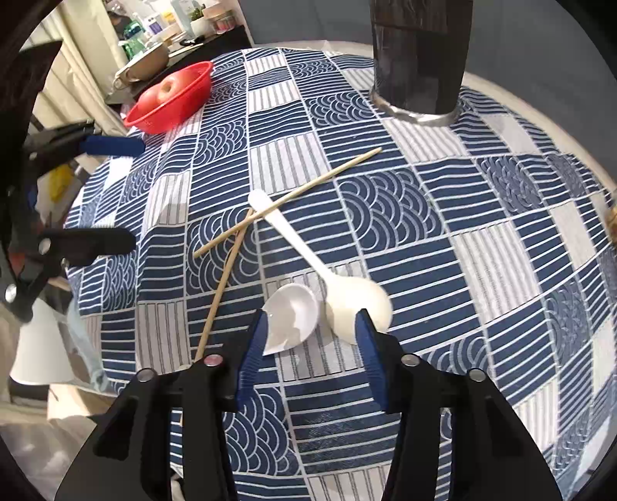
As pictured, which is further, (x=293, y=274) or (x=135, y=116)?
(x=135, y=116)

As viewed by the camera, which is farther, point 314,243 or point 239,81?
point 239,81

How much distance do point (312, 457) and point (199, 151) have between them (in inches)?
12.93

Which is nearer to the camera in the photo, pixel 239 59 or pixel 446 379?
pixel 446 379

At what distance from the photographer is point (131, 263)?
208 mm

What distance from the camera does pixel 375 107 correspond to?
229mm

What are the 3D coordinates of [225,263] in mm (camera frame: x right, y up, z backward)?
(-67, -6, -184)

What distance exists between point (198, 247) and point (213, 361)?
0.145m

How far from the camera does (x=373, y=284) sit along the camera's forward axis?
0.146 meters

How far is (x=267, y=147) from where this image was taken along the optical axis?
22.8 centimetres

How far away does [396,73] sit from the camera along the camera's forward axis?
0.172m

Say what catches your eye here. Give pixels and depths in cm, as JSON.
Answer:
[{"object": "spoon", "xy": [349, 305], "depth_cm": 14.5}]

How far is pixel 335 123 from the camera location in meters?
0.227

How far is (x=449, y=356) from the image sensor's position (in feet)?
0.420

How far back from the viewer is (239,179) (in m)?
0.217

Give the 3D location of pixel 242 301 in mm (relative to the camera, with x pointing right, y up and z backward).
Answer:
(-48, -34, -170)

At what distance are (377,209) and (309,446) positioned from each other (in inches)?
7.18

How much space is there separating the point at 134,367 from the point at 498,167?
414mm
